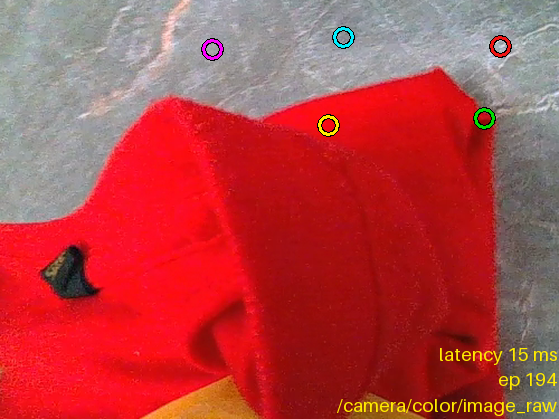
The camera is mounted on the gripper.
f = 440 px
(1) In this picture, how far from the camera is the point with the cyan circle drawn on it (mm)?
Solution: approx. 162 mm
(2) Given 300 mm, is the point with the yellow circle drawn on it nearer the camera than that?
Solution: yes
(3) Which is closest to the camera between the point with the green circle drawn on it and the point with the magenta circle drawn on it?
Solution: the point with the green circle drawn on it
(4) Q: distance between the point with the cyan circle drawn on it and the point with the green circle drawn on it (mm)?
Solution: approx. 64 mm
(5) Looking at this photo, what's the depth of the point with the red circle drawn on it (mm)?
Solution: approx. 131 mm
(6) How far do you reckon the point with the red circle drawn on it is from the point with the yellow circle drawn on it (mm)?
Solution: approx. 57 mm
